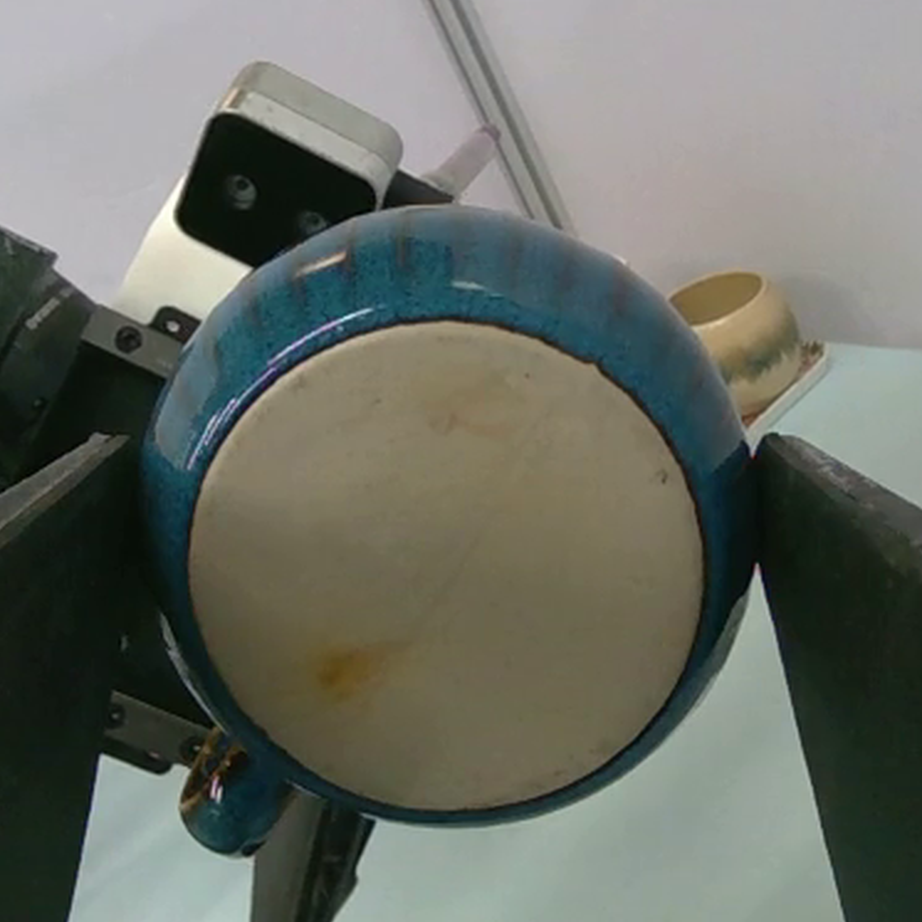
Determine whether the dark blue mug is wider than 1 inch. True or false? true
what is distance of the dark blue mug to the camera I'd estimate 4.7 inches.
